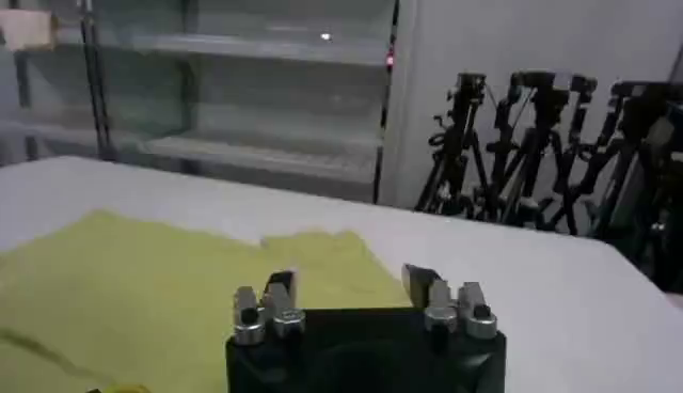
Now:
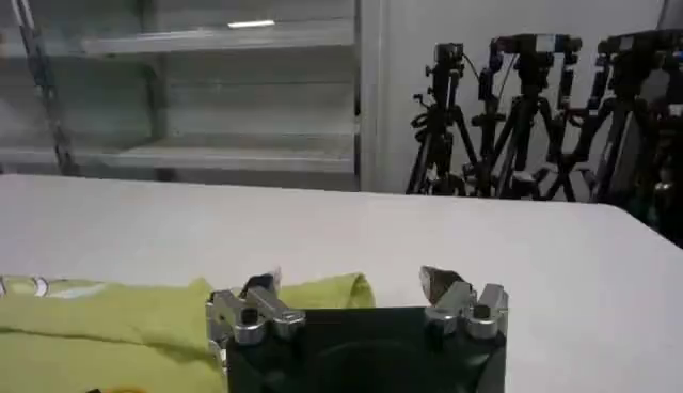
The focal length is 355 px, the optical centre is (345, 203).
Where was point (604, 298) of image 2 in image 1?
[587, 317]
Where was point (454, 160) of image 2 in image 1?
[466, 181]
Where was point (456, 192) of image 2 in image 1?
[464, 211]
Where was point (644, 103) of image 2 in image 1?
[649, 146]
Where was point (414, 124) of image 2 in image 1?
[431, 142]
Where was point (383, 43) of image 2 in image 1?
[409, 63]
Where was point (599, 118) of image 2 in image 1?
[606, 155]
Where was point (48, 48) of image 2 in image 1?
[102, 38]
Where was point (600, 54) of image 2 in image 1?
[613, 96]
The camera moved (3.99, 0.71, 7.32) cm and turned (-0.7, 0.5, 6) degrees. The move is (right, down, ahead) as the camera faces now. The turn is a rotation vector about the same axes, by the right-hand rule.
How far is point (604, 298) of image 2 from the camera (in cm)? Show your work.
In image 1: (587, 317)
Lens distortion: small
Corrected for the turn = (587, 317) rotated by (0.7, -0.5, -6) degrees = (592, 286)
Parallax in x = 592 − 604 = -12 px
Pixels from centre = 592 − 345 = 247 px
Depth = (focal length × move right − pixels from centre × move ahead) / parallax = (355 × 3.99 − 247 × 7.32) / (-12) = (1416.45 − 1808.04) / (-12) = -391.59 / (-12) = 32.6 cm
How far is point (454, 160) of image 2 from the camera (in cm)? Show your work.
In image 1: (466, 181)
Lens distortion: small
Corrected for the turn = (466, 181) rotated by (0.7, -0.5, -6) degrees = (460, 164)
Parallax in x = 460 − 454 = 6 px, too small to triangulate
Depth ≈ 138.6 cm
